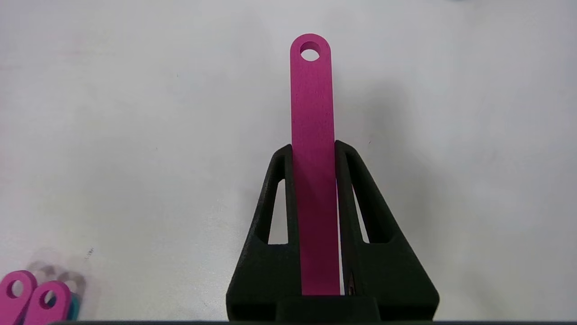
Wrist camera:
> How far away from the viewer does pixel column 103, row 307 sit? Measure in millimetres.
165 millimetres
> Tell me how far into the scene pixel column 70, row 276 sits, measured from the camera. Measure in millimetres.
169 millimetres
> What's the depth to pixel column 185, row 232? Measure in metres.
0.172 metres
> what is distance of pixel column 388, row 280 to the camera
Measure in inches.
3.0 inches
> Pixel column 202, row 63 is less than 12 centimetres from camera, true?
no
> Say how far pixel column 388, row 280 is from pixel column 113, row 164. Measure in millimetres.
175 millimetres
